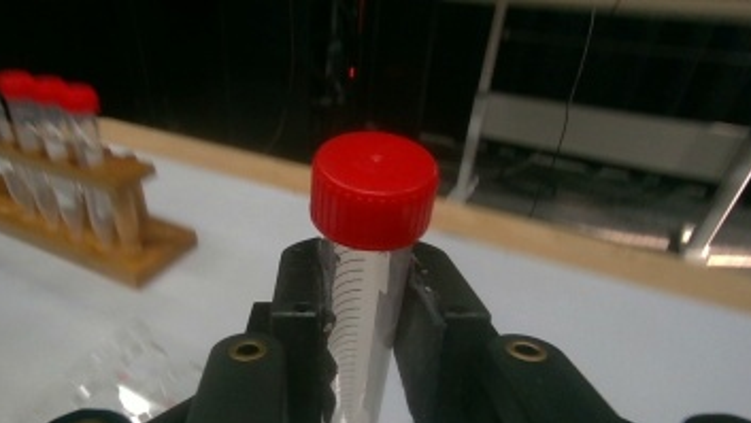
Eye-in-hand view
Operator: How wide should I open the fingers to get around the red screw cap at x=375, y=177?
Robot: 17 millimeters
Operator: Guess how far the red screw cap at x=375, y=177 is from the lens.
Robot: 62 millimeters
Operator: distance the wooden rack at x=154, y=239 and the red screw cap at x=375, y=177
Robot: 325 millimeters
